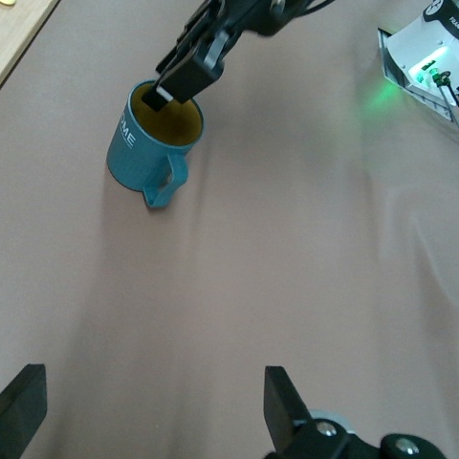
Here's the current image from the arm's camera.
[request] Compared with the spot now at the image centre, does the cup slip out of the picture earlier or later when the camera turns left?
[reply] later
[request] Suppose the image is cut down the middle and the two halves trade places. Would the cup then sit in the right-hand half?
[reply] yes
